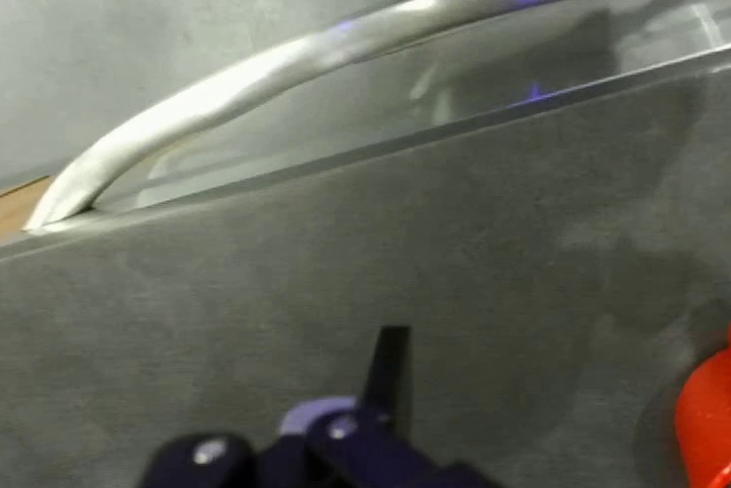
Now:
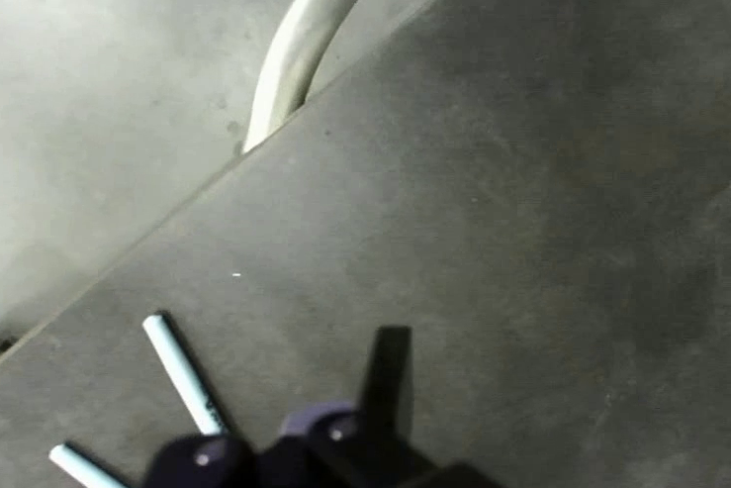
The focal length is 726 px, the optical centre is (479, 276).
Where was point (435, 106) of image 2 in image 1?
[138, 286]
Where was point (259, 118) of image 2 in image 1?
[43, 210]
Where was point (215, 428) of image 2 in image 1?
out of view
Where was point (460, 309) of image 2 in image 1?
[123, 431]
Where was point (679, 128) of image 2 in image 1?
[315, 368]
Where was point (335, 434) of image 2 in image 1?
on the gripper
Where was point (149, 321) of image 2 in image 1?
out of view
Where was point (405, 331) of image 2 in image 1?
on the gripper
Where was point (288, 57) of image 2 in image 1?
[81, 176]
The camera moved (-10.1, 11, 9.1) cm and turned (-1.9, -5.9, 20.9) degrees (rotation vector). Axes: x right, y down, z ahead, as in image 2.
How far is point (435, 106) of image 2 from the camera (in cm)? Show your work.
In image 1: (138, 286)
Lens distortion: small
Corrected for the turn = (138, 286) rotated by (1.9, 5.9, -20.9) degrees = (245, 365)
Parallax in y = 365 - 106 = 259 px
Pixels from centre = 365 - 276 = 89 px
Depth = (focal length × move down - pixels from centre × move ahead) / parallax = (726 × 11 - 89 × 9.1) / 259 = (7986 - 809.9) / 259 = 7176.1 / 259 = 27.7 cm
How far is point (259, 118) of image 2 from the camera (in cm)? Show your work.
In image 1: (43, 210)
Lens distortion: small
Corrected for the turn = (43, 210) rotated by (1.9, 5.9, -20.9) degrees = (138, 329)
Parallax in y = 329 - 118 = 211 px
Pixels from centre = 329 - 276 = 53 px
Depth = (focal length × move down - pixels from centre × move ahead) / parallax = (726 × 11 - 53 × 9.1) / 211 = (7986 - 482.3) / 211 = 7503.7 / 211 = 35.6 cm
